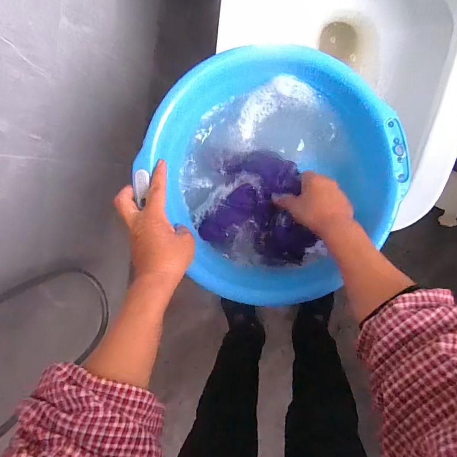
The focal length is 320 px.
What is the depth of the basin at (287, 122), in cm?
45.1
